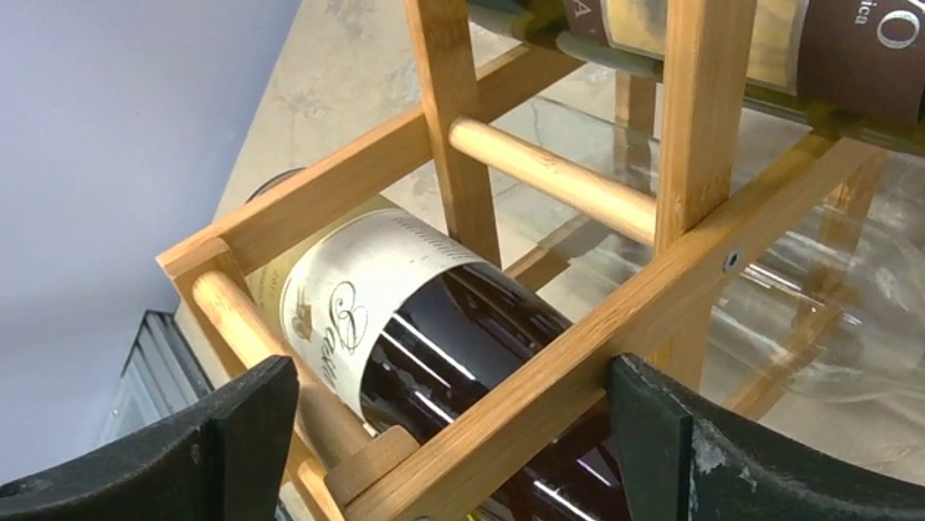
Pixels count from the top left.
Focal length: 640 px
[request] Which border of the frame, right or left, lies nearest the olive-green wine bottle @ (911, 49)?
[reply] right
[request] If detections are sorted by top-left-origin y in descending order, which comes first, the white label @ (383, 255) or the olive-green wine bottle @ (911, 49)?
[reply] the white label
[request] To group a napkin with the olive-green wine bottle @ (911, 49), which side of the photo, right or left, should it be placed on?
[reply] right
[request] To bring the camera into contact with one of the olive-green wine bottle @ (911, 49) or the white label @ (383, 255), which needs more travel?
[reply] the white label
